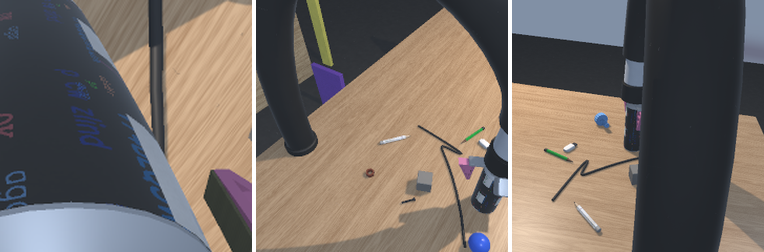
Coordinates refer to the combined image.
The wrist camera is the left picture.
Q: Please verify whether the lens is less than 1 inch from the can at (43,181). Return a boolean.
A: False
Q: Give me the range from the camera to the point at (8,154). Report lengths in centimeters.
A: 5.3 centimeters
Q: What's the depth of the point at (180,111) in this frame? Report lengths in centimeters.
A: 20.0 centimeters
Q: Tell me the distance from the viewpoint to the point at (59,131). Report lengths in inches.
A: 2.3 inches
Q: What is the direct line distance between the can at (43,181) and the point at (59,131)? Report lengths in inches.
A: 0.5 inches
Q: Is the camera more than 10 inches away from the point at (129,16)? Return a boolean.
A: False
